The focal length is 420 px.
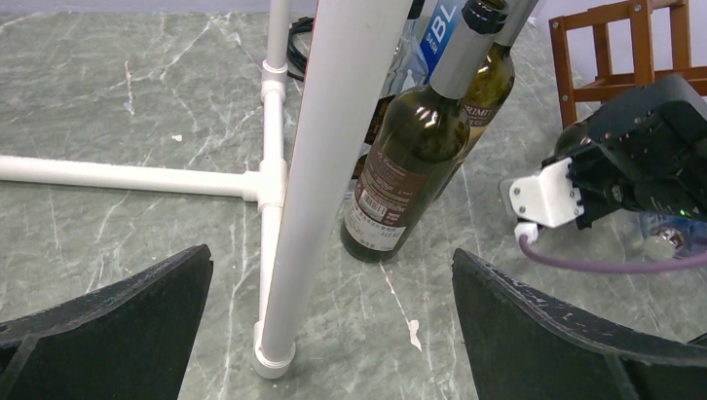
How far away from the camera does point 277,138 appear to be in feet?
1.69

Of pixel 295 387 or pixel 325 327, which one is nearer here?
pixel 295 387

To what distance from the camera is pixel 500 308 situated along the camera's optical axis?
0.10 metres

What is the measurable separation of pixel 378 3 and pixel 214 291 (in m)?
0.36

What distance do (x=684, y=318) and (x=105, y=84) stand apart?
80.3 centimetres

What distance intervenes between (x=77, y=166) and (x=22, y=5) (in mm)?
331

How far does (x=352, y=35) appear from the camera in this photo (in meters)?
0.11

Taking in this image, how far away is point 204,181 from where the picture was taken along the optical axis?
1.485ft

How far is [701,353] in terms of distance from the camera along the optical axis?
2.65 inches

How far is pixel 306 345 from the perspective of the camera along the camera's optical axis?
0.40m

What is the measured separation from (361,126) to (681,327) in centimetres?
59.6

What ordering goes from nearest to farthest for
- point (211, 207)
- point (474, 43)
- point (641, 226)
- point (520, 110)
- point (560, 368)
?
point (560, 368)
point (474, 43)
point (211, 207)
point (641, 226)
point (520, 110)

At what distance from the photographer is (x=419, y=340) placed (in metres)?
0.43

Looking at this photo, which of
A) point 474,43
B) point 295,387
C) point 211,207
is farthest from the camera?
point 211,207

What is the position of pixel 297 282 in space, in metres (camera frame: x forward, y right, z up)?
(0.227, -0.030, -0.045)

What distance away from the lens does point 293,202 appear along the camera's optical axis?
0.17m

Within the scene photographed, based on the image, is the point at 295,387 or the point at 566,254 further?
the point at 566,254

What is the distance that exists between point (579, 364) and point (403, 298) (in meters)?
0.40

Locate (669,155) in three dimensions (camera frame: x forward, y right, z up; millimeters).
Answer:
(319, 239, 34)

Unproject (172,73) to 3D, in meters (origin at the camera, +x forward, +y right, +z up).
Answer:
(0.576, -0.249, 0.174)

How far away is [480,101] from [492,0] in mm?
142

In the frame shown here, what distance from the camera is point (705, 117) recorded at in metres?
0.30

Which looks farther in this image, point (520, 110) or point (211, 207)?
point (520, 110)
